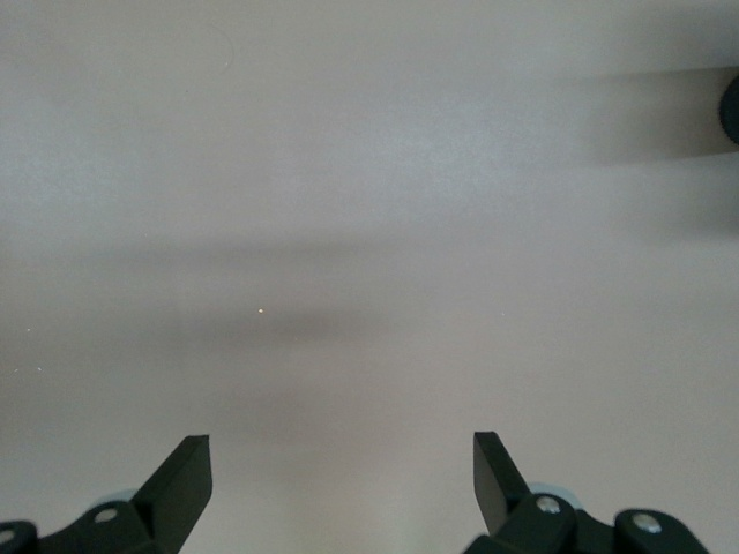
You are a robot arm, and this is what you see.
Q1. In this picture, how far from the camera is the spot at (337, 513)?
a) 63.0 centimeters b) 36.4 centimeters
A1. a

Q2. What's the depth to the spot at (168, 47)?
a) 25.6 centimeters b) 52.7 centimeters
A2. b

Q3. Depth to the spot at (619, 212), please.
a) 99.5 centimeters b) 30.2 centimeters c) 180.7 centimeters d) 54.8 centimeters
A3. d

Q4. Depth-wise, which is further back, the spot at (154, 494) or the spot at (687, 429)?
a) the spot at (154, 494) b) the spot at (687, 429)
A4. b

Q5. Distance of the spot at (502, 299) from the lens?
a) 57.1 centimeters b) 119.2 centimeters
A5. a

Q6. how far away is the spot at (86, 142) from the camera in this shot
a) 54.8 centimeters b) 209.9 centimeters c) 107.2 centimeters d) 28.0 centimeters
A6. a

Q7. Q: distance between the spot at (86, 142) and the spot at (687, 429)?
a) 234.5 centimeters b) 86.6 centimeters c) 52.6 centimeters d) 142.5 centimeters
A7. b

